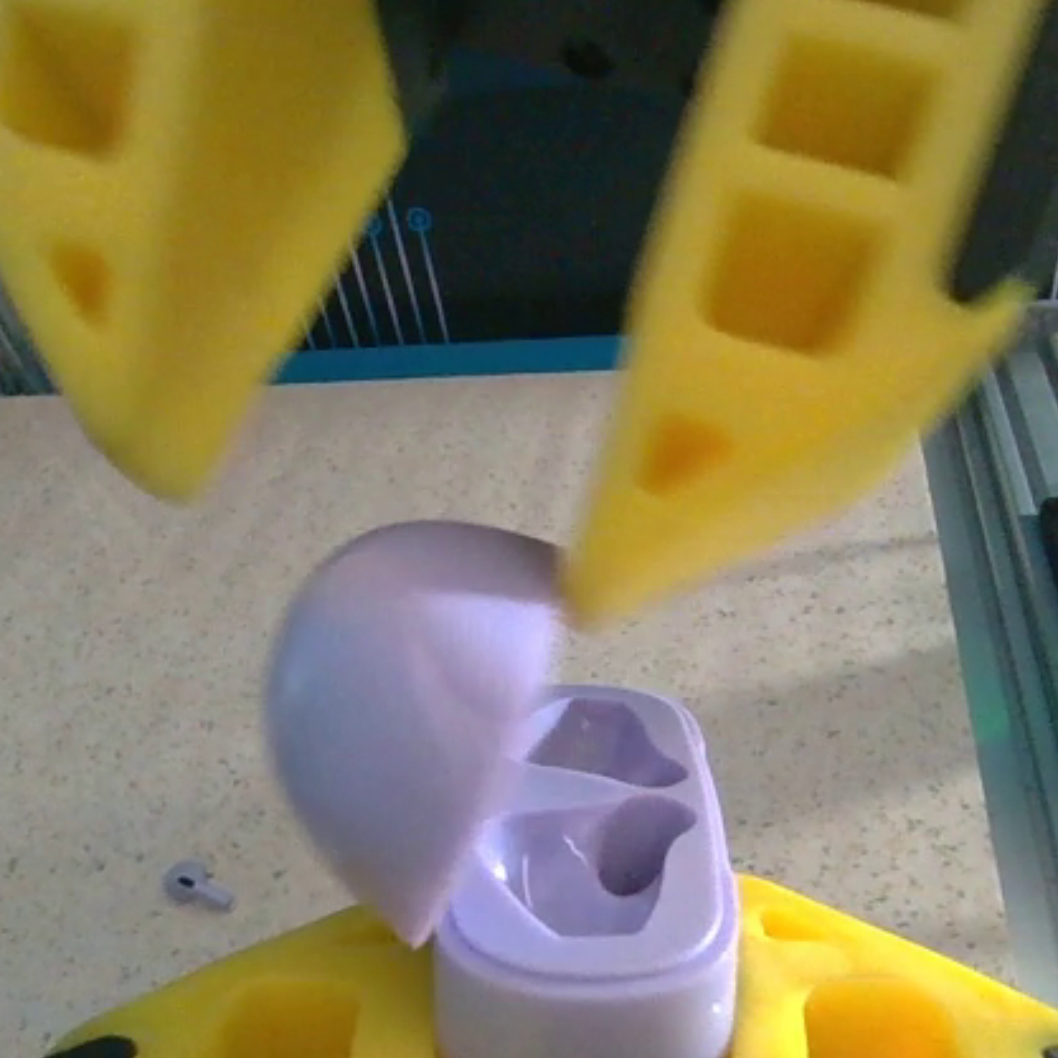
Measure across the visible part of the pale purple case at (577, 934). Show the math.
True size ≈ 1.8 cm
Endpoints: (435, 934), (737, 934)
Apparent size = 737 − 435 = 302 px
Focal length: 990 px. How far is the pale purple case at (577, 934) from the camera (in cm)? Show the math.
Distance = focal length × true size ÷ apparent size = 990 × 1.8 ÷ 302 = 5.9 cm
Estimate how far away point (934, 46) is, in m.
0.065
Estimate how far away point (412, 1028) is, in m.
0.063
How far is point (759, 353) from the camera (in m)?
0.069
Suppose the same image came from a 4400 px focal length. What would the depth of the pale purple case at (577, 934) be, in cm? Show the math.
Distance = focal length × true size ÷ apparent size = 4400 × 1.8 ÷ 302 = 26.2 cm
